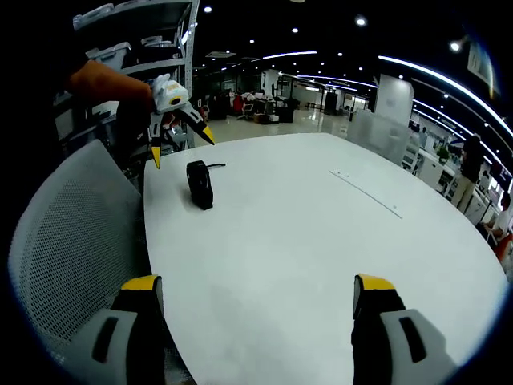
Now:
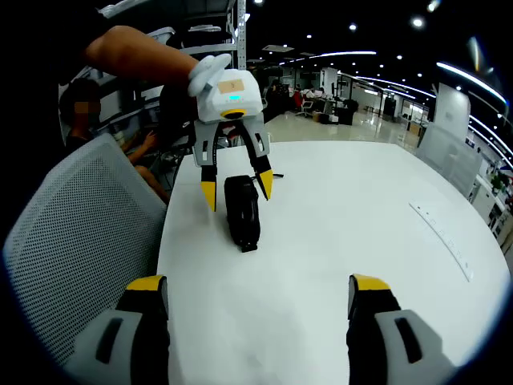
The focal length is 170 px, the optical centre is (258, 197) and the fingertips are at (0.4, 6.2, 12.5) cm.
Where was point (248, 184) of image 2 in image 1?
[202, 164]
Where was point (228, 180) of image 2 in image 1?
[188, 165]
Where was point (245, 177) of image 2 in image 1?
[200, 161]
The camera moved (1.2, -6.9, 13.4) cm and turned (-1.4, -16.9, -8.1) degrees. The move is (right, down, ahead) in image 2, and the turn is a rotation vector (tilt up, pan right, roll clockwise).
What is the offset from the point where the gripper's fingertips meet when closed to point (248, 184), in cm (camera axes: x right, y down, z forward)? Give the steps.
Same point in image 1: (202, 164)
Lens distortion: too large to triangulate
Depth ≈ 22.9 cm
Right of the camera = (x - centre x) × depth / focal length = (248 - 258) × 22.9 / 170 = -1.3 cm
Down from the camera = (y - centre y) × depth / focal length = (184 - 197) × 22.9 / 170 = -1.8 cm
From the fingertips = (right, down, depth) - fingertips = (-1.3, -1.8, 22.9) - (0.4, 6.2, 12.5) = (-1.7, -8.0, 10.4) cm
Between the fingers? no
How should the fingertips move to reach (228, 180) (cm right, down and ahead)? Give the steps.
Same point in image 1: (188, 165)
Lens distortion: too large to triangulate
Depth ≈ 23.7 cm
Right of the camera = (x - centre x) × depth / focal length = (228 - 258) × 23.7 / 170 = -4.2 cm
Down from the camera = (y - centre y) × depth / focal length = (180 - 197) × 23.7 / 170 = -2.4 cm
From the fingertips = (right, down, depth) - fingertips = (-4.2, -2.4, 23.7) - (0.4, 6.2, 12.5) = (-4.6, -8.6, 11.2) cm
Between the fingers? no
